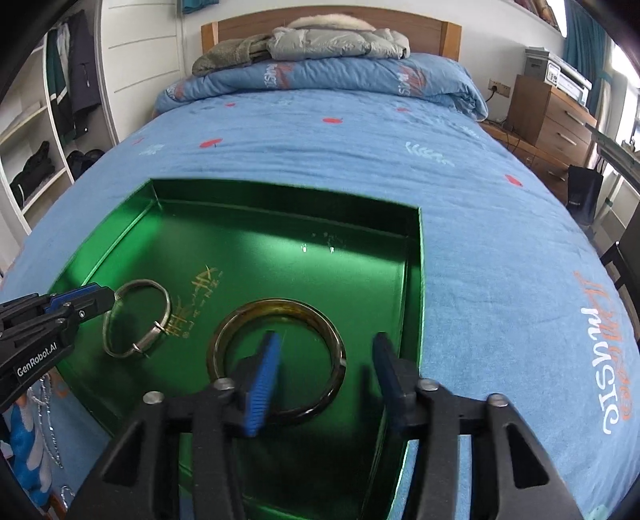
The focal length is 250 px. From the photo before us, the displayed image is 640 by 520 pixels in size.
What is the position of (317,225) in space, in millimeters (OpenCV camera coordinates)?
(-8, -40, 207)

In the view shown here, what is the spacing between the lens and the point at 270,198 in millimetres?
208

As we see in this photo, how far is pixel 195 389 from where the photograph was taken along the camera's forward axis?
0.387 feet

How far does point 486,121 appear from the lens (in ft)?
3.304

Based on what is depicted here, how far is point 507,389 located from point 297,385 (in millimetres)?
137

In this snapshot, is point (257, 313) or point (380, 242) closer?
point (257, 313)

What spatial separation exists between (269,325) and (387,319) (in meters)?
0.075

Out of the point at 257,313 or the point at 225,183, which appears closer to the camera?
the point at 257,313

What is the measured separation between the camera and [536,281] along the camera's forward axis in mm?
178

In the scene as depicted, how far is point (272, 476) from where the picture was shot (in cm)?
9.1

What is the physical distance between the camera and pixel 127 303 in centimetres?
15.0

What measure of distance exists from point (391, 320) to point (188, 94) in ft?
4.093

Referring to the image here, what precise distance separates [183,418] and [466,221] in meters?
0.282

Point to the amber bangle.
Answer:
(276, 360)

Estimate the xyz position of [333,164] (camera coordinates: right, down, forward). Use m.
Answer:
(0.009, -0.143, 0.303)

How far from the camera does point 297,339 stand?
0.466ft

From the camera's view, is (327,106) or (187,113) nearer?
(327,106)

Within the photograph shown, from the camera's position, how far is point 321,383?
0.410ft
